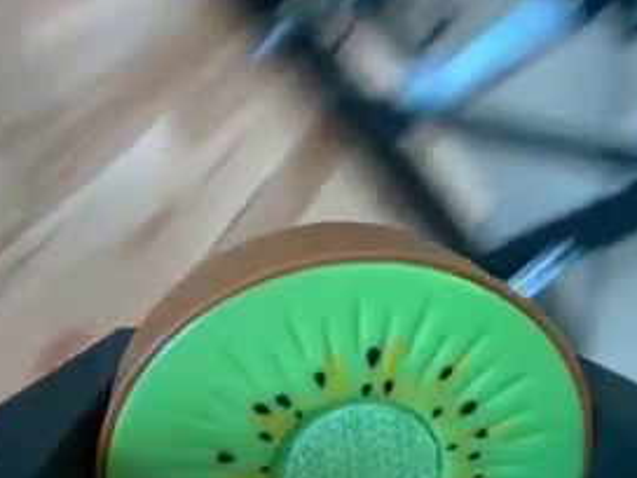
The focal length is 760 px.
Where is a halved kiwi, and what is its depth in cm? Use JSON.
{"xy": [343, 441], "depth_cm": 7.9}
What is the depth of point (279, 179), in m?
0.64
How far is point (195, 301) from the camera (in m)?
0.08
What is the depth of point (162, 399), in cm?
7.7
